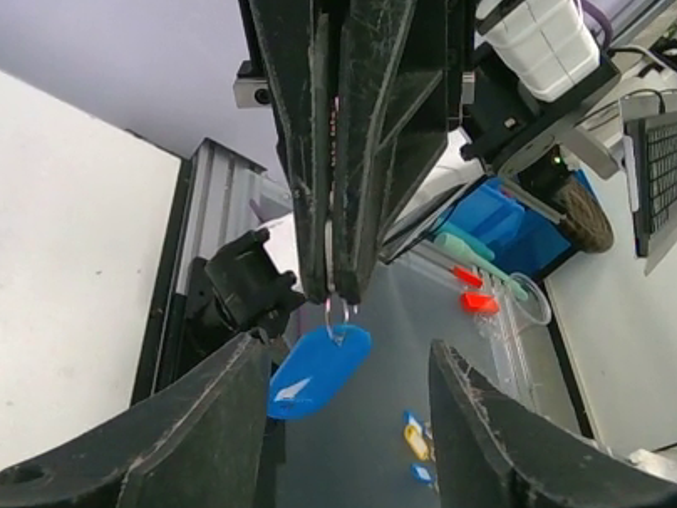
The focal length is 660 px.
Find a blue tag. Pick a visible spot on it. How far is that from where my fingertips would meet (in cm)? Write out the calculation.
Where the fingertips would meet: at (344, 348), depth ~ 14.9 cm
Blue tag: at (320, 364), depth ~ 17.6 cm
Forward = object depth - fingertip depth = 17.6 - 14.9 = 2.7 cm
Right of the fingertips ~ -0.7 cm
Down from the fingertips ~ 0.7 cm
Straight-line distance = sqrt(forward**2 + right**2 + down**2) = sqrt(2.7**2 + (-0.7)**2 + 0.7**2) = 2.9 cm
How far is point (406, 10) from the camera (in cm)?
16.1
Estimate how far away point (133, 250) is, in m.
0.681
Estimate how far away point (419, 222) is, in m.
0.918
